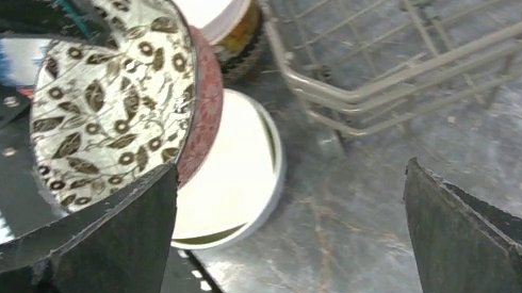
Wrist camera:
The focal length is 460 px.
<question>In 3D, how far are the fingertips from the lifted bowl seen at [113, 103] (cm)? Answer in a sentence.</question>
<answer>The lifted bowl seen at [113, 103] lies roughly 16.1cm from the fingertips.</answer>
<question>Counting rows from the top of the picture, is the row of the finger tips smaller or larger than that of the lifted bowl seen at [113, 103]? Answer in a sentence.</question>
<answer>The row number is larger for the finger tips.</answer>
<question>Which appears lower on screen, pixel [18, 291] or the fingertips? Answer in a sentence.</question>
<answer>Pixel [18, 291] is lower in the photo.</answer>
